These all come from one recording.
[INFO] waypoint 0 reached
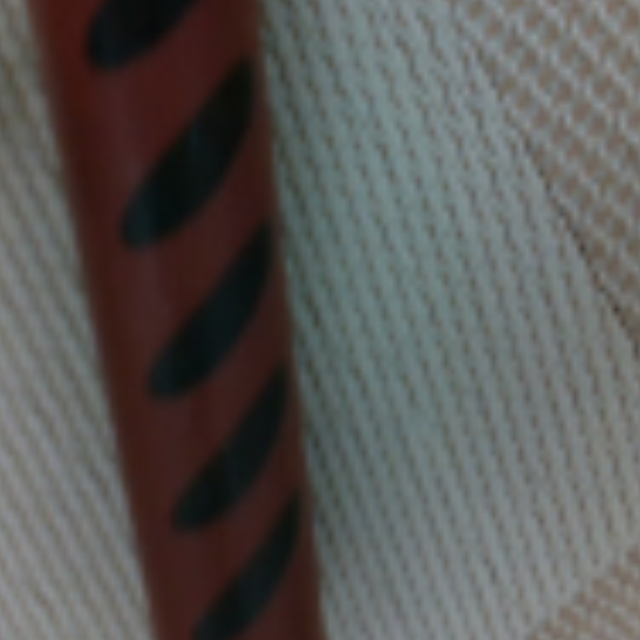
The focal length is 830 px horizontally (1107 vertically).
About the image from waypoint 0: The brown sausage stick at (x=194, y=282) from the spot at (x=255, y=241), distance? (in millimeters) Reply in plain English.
Straight line: 6 mm.
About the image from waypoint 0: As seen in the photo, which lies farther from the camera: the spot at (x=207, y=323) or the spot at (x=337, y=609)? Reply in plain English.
the spot at (x=337, y=609)
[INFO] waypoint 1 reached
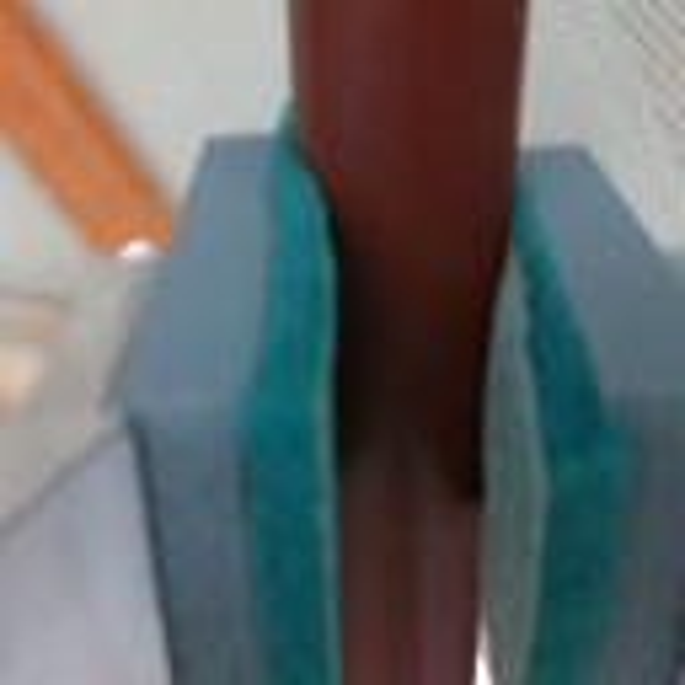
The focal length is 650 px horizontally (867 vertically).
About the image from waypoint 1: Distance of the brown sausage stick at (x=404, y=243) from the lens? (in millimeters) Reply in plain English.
Around 75 mm.
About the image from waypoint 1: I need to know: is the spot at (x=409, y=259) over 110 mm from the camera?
no
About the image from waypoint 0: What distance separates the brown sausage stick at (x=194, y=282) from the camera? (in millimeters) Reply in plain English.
It's roughly 66 mm from the lens.
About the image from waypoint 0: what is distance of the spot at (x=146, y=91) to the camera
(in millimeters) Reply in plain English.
It's about 60 mm away.
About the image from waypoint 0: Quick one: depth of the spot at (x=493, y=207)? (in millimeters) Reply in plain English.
Roughly 83 mm from the viewpoint.
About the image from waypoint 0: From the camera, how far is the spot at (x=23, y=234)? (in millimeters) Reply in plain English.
The depth is 79 mm.
